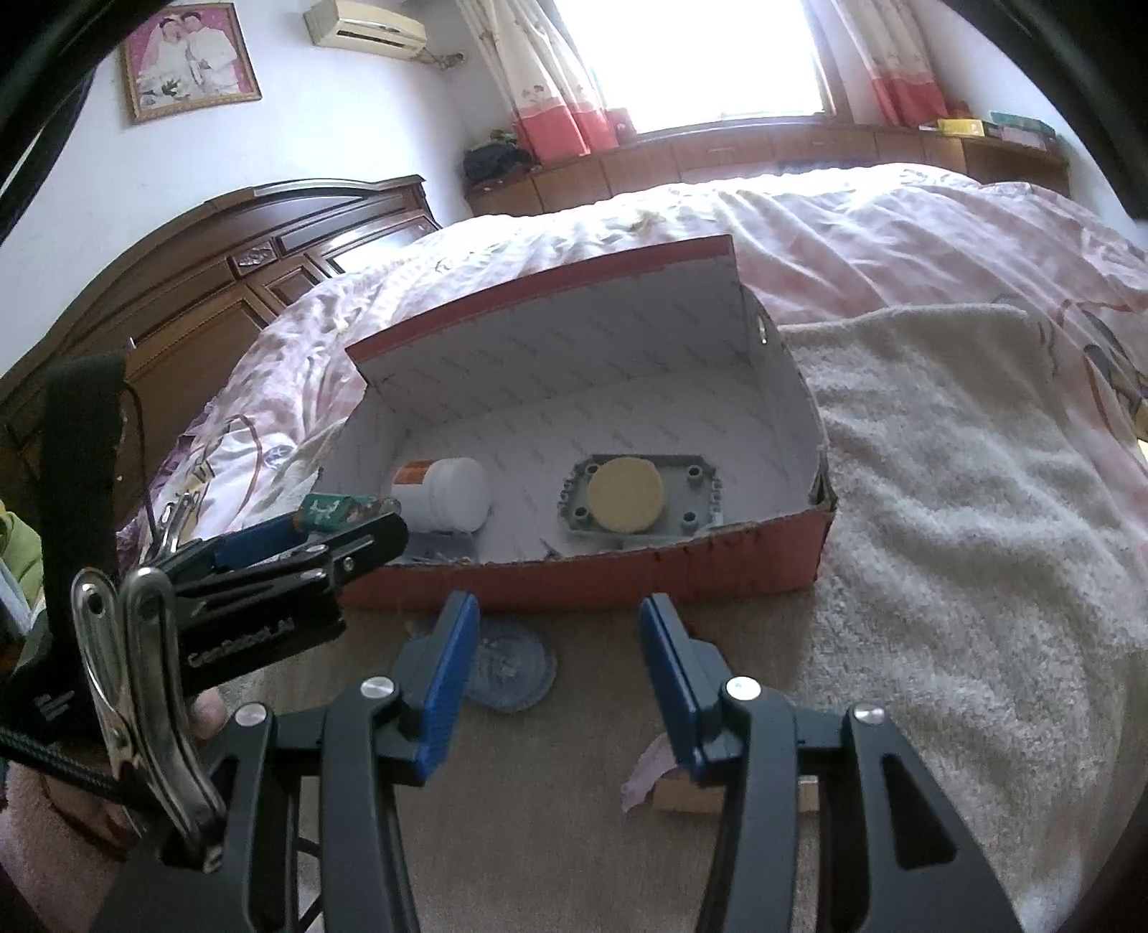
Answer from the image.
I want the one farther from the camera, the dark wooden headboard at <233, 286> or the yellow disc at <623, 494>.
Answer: The dark wooden headboard.
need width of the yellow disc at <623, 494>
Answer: 1.2 in.
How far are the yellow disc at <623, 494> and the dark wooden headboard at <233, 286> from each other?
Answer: 50.6 in.
